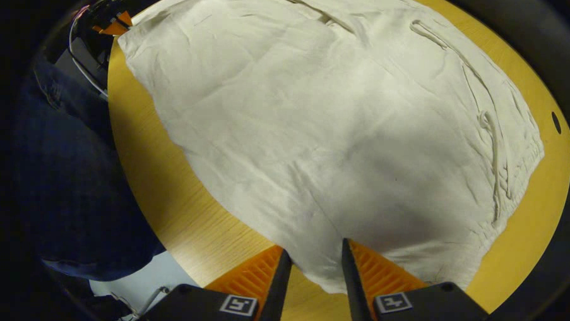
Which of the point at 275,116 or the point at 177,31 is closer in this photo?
the point at 275,116

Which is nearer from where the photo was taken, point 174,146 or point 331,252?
point 331,252

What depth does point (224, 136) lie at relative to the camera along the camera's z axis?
15.8cm

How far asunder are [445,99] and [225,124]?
20.1 cm

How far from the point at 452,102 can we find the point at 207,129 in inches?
8.88

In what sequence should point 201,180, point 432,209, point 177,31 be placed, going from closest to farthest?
1. point 432,209
2. point 201,180
3. point 177,31

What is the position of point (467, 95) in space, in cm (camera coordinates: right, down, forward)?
(18.3, -7.8, 13.2)

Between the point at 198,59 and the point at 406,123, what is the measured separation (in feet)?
0.720

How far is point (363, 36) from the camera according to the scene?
16.0 cm

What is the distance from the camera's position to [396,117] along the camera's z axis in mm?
139

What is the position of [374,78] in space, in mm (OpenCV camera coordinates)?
(75, -81, 149)

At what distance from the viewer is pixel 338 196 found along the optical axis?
0.137 meters

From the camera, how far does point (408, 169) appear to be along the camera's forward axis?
0.431ft

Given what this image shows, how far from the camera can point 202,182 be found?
157mm

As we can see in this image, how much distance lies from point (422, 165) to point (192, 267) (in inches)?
8.68

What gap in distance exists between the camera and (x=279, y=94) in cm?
15.7

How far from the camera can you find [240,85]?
0.165m

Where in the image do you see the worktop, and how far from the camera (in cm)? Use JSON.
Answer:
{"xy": [174, 193], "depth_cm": 16.0}
